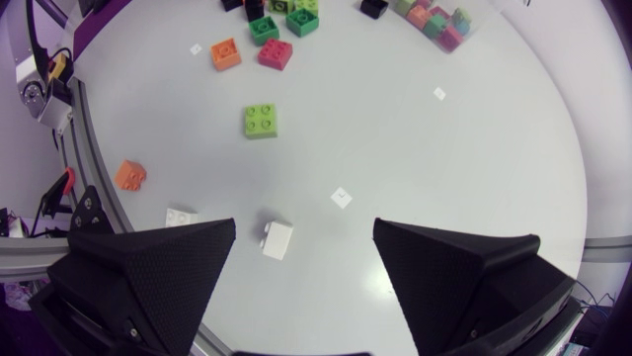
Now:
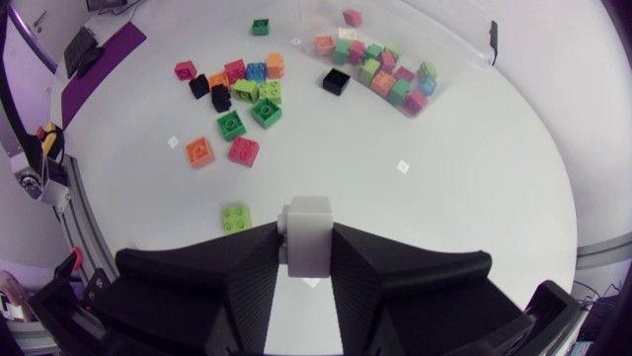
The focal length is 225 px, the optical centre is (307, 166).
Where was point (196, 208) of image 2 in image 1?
[214, 110]
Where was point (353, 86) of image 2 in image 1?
[390, 14]
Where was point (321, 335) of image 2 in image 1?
[344, 269]
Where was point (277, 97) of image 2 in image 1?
[315, 9]
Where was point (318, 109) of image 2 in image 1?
[355, 27]
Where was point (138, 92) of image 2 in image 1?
[161, 11]
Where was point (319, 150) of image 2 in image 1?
[356, 62]
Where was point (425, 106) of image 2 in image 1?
[461, 41]
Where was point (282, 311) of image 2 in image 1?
[303, 235]
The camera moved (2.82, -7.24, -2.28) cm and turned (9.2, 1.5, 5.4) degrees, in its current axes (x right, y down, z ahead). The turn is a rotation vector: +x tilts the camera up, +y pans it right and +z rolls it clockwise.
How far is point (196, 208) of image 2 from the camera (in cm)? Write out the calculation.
Same point in image 1: (214, 110)
Lens distortion: too large to triangulate
Depth by eye: about 27.4 cm
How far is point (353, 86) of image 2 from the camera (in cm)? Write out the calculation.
Same point in image 1: (390, 14)
Lens distortion: too large to triangulate
Depth by eye: about 34.2 cm
